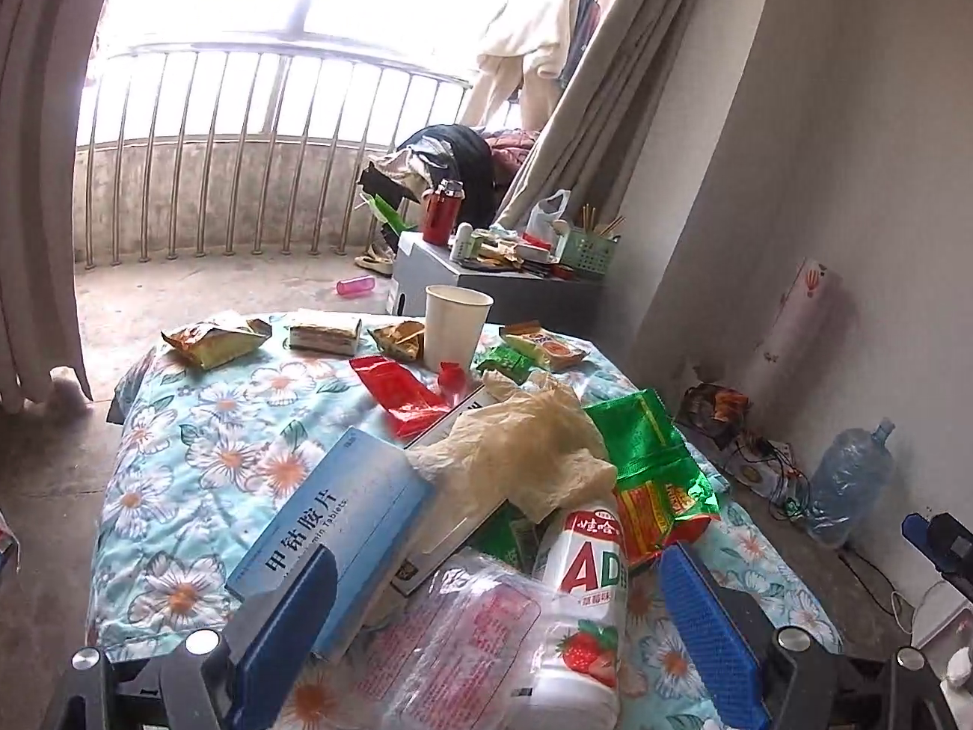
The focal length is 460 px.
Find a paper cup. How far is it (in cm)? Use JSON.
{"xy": [458, 311], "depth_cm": 44.7}
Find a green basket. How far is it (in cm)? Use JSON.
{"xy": [586, 250], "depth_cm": 135.0}
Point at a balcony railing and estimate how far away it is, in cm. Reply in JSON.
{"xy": [245, 143], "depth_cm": 155.8}
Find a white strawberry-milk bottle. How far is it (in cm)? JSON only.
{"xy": [565, 703], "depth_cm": 19.1}
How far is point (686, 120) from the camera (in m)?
1.152
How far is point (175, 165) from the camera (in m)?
1.423
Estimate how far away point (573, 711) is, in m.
0.191
